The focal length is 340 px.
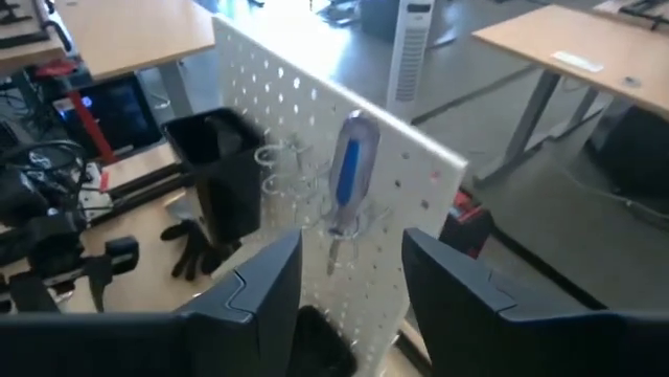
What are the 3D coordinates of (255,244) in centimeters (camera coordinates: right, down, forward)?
(-14.4, 10.9, 63.7)

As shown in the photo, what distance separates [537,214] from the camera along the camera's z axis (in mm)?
1913

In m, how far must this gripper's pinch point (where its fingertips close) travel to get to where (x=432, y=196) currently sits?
0.129

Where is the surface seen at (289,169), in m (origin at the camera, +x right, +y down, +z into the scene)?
(-0.047, -0.018, 0.368)

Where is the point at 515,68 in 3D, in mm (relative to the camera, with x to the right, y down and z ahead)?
(1686, -1076, 3126)

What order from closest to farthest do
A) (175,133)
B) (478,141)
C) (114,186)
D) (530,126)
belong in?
(175,133)
(114,186)
(530,126)
(478,141)

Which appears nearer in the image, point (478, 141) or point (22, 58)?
point (22, 58)

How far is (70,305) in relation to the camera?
589 mm

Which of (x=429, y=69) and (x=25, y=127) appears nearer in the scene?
(x=25, y=127)

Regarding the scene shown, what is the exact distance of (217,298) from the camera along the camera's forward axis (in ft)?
0.210

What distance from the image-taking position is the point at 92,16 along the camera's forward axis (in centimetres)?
192.6

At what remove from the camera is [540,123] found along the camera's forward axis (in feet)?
8.169

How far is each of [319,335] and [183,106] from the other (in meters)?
1.980

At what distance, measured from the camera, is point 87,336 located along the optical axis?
1.38 inches

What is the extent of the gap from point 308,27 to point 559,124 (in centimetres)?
261.8

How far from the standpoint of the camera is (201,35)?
1750 mm

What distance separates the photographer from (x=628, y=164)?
199.8 cm

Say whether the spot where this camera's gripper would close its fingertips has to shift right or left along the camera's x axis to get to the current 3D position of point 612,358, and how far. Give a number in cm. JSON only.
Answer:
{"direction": "right", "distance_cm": 2.1}

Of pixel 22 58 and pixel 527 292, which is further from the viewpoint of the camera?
pixel 22 58

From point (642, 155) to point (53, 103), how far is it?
3.237 m

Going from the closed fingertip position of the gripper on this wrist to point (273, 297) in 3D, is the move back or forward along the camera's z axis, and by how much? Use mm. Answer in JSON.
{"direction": "back", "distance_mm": 40}

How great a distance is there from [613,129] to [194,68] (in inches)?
125.08

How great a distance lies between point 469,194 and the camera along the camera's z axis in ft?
4.760

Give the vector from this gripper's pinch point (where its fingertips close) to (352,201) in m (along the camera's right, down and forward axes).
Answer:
(0.006, -0.005, 0.171)

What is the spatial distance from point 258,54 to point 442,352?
12.46 inches

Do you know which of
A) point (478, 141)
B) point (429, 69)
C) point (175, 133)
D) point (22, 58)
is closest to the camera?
point (175, 133)

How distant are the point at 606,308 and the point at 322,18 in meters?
3.701
